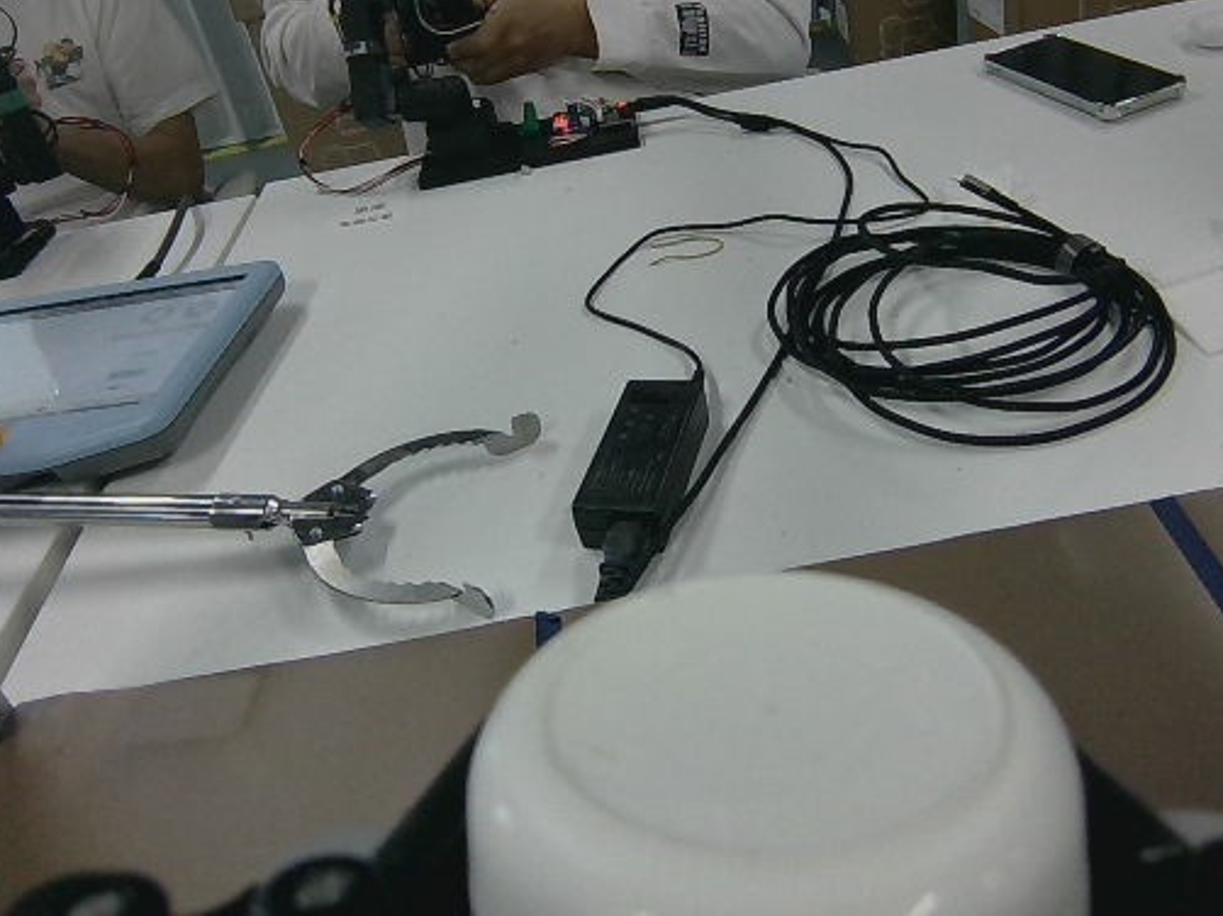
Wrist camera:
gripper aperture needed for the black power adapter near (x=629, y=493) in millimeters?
50 millimetres
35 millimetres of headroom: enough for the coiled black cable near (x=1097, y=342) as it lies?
yes
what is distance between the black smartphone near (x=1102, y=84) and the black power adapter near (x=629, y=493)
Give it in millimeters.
563 millimetres
